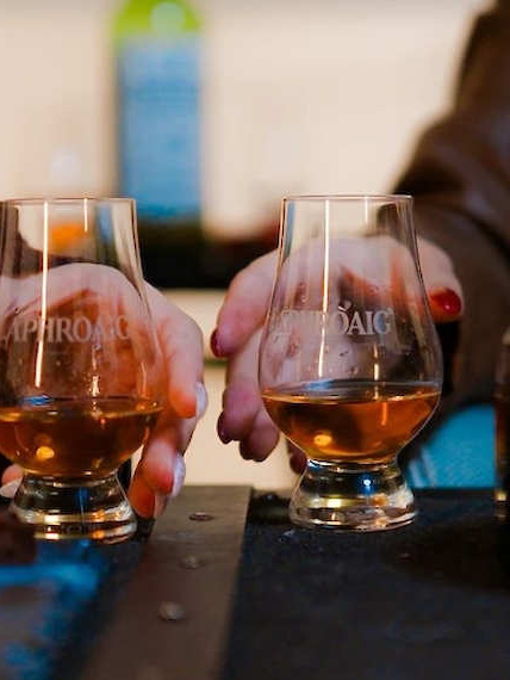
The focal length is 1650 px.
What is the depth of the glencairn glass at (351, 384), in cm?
57.7
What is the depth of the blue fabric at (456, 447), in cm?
87.0
